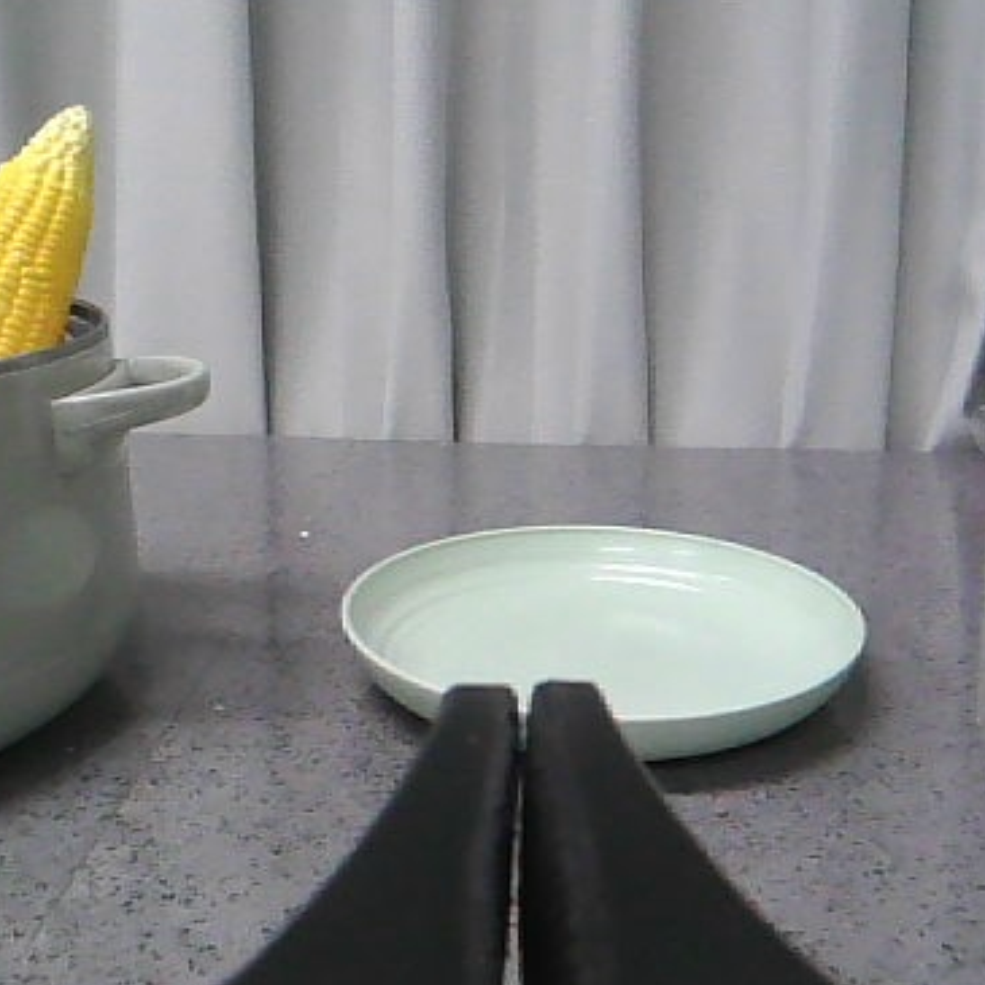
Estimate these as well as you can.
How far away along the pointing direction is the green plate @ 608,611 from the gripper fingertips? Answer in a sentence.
Only counting the approach direction, the green plate @ 608,611 is forward of the fingertip plane by 15.6 inches.
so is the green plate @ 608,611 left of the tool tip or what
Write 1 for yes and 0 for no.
0
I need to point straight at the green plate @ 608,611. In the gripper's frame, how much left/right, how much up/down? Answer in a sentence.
In the gripper's own frame, pointing the fingers straight at the green plate @ 608,611 calls for a shift of 1.4 inches to the right and 7.7 inches down.
